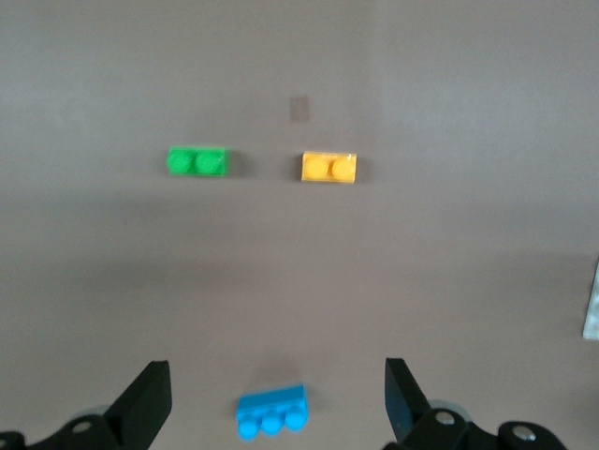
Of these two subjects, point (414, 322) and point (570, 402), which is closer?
point (414, 322)

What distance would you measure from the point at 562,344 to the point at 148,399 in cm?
58.8

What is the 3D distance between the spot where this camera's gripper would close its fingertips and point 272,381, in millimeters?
384

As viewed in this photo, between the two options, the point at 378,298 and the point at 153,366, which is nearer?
the point at 153,366

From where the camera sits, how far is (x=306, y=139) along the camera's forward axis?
0.452 meters

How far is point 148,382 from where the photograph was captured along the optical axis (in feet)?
0.424

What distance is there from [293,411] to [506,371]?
315mm

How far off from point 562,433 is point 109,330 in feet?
2.236

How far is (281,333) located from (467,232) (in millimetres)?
286

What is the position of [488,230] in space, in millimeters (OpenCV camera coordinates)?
(248, 1, 481)

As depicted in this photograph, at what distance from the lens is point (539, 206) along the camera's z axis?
477mm

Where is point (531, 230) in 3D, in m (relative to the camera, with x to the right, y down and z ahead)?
(0.307, 0.001, 0.483)

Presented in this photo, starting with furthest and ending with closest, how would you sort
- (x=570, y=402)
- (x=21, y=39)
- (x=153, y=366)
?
1. (x=570, y=402)
2. (x=21, y=39)
3. (x=153, y=366)

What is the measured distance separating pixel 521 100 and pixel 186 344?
542 mm

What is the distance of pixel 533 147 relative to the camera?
0.462m

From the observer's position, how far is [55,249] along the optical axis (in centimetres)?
46.8

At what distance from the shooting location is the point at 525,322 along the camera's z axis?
1.670ft

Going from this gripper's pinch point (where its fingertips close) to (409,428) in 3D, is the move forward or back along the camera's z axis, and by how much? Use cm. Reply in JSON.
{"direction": "back", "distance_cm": 5.0}

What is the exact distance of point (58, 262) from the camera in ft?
1.546

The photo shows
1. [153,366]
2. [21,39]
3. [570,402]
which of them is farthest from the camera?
[570,402]

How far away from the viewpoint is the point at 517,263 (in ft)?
1.614

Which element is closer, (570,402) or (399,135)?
(399,135)

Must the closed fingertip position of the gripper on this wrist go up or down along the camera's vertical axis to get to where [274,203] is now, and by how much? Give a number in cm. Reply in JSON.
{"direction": "up", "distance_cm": 9.4}

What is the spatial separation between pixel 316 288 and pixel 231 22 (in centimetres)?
34.5

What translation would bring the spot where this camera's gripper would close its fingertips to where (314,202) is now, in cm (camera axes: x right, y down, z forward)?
(2.5, -9.6, 30.3)

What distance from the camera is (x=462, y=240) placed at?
19.02 inches

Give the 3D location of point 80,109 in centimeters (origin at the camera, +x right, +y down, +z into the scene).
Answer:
(-27.0, -14.5, 43.6)
